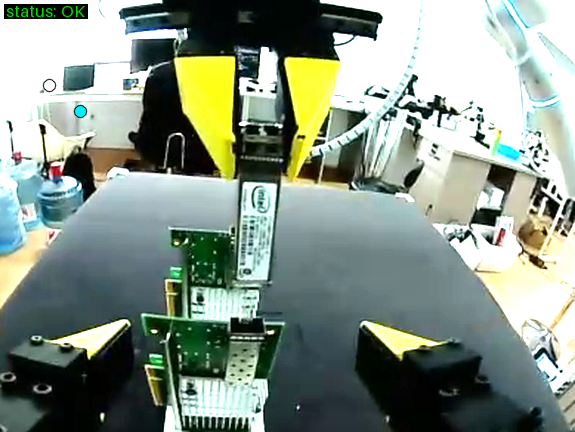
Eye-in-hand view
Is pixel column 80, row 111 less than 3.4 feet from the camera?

No.

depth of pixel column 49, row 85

6.6 feet.

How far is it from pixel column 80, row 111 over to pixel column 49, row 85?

1.8 feet.

